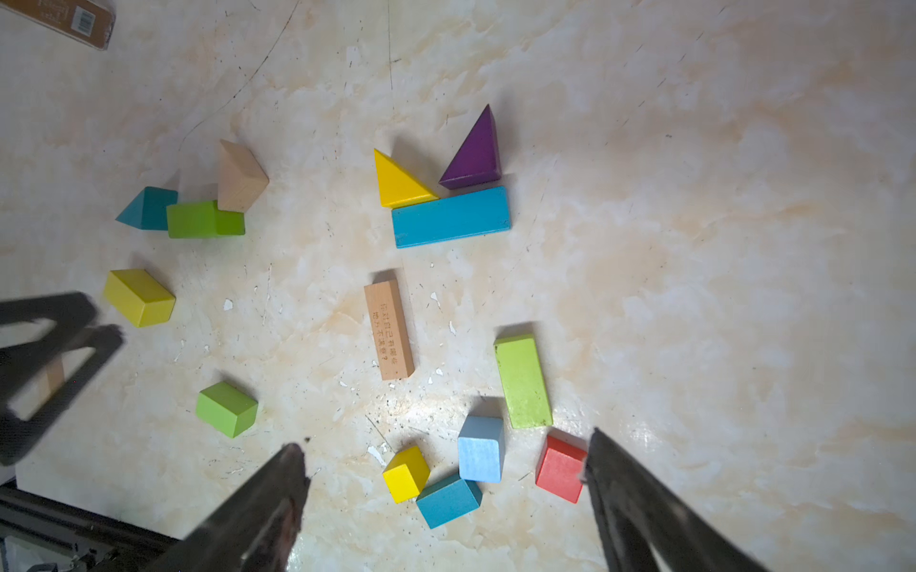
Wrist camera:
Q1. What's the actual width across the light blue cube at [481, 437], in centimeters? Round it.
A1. 3

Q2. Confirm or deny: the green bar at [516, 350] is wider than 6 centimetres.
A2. no

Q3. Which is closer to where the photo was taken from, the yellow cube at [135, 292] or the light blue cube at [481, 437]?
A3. light blue cube

